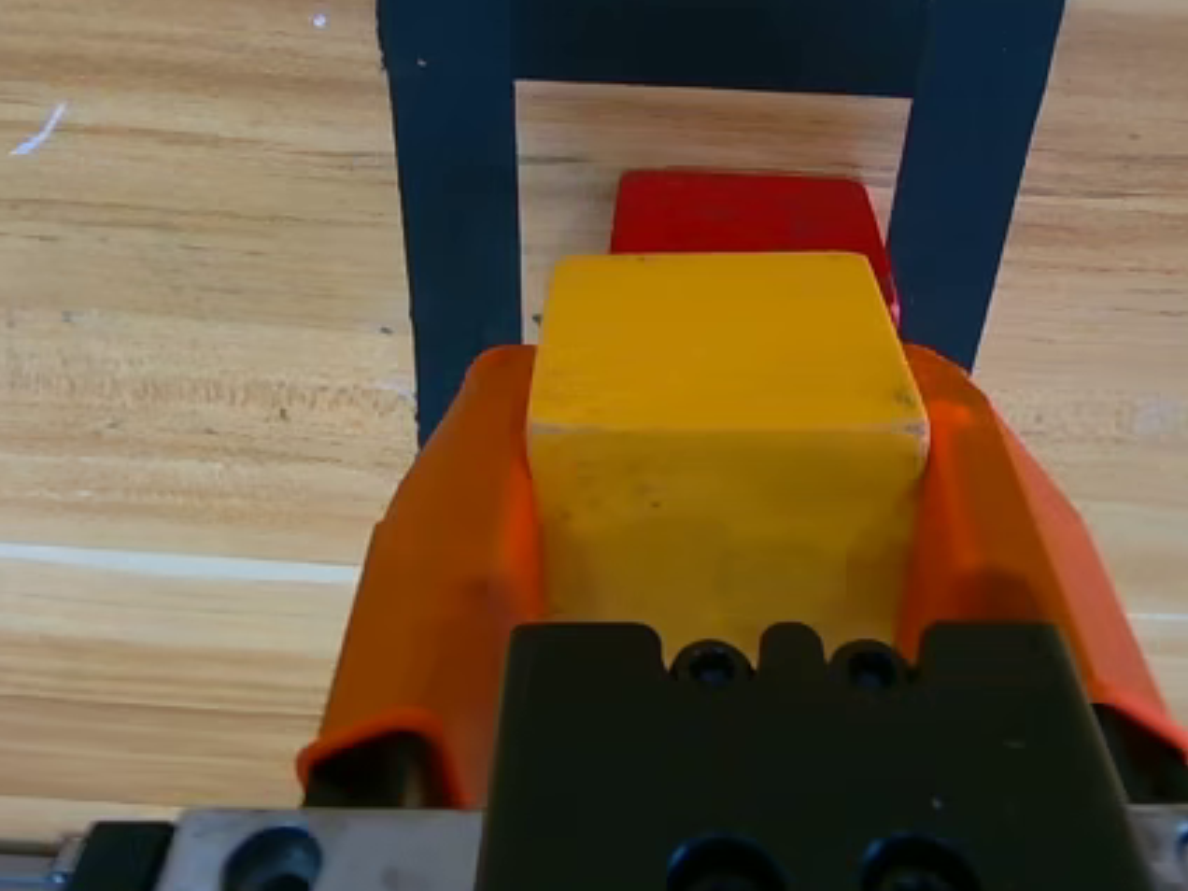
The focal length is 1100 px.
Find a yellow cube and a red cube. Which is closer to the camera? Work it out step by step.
Yellow cube: at (724, 421), depth ≈ 11.6 cm
Red cube: at (746, 214), depth ≈ 17.0 cm
Depths: 11.6 < 17.0
Closer to the camera: yellow cube
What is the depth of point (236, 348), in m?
0.201
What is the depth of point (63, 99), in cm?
17.6
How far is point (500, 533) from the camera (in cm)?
10.7
